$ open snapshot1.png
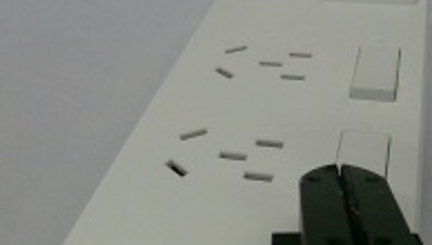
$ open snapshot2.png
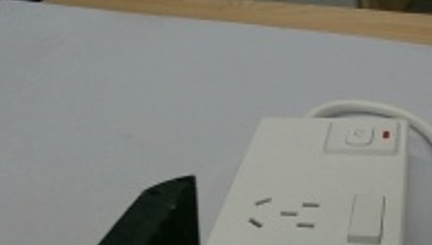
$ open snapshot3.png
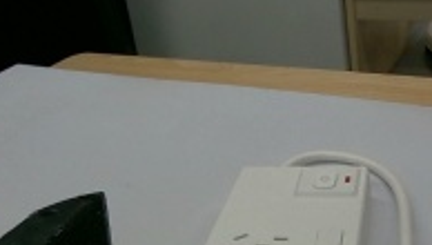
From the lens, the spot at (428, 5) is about 1.343 m away.
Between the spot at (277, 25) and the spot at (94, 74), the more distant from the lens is the spot at (277, 25).
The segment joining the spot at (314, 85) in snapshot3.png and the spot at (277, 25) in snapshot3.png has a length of 1.107 m.
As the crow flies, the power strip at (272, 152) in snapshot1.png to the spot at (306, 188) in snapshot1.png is 0.040 m.
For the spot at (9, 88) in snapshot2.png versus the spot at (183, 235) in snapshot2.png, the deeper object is the spot at (9, 88) in snapshot2.png.
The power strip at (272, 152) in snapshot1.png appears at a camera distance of 0.133 m.
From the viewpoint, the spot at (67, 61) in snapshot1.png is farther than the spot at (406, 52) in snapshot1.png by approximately 0.076 m.
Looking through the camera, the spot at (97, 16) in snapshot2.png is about 0.552 m away.
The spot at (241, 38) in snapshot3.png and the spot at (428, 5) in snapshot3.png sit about 0.605 m from each other.
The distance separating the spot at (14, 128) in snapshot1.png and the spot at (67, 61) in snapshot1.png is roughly 0.044 m.
